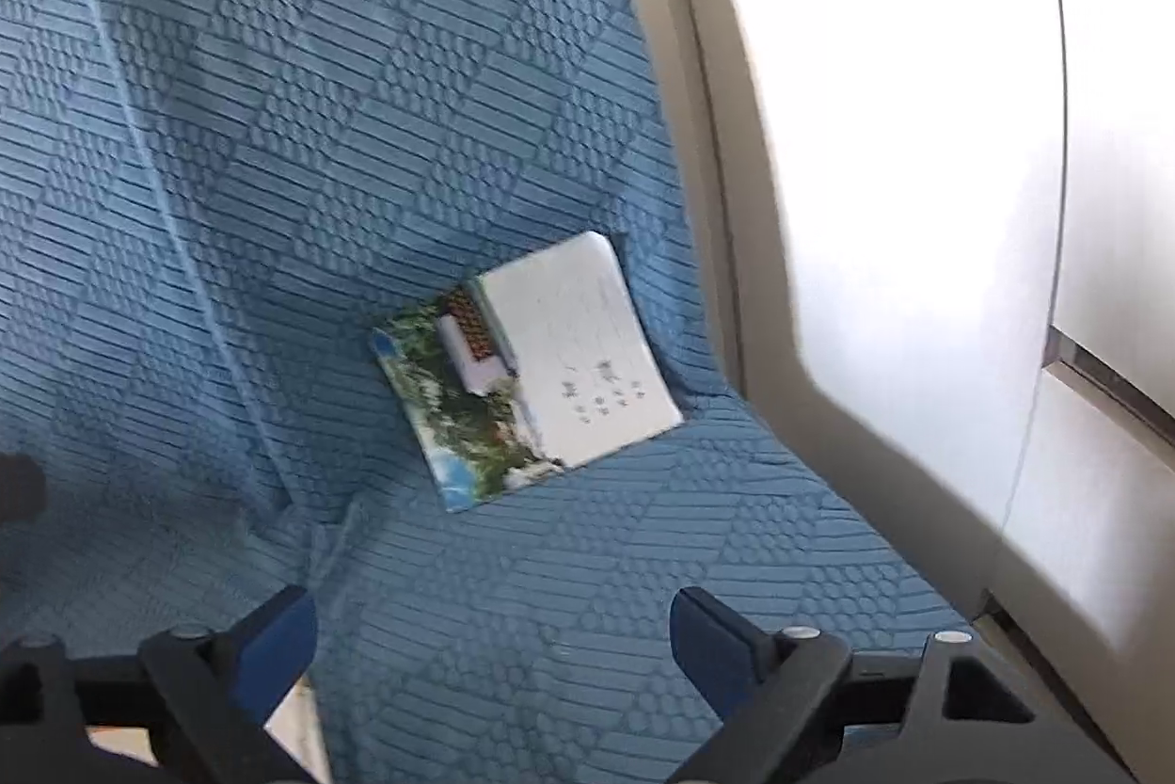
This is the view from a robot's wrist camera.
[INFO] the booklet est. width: 179 millimeters
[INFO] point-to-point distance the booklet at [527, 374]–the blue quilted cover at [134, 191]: 306 millimeters
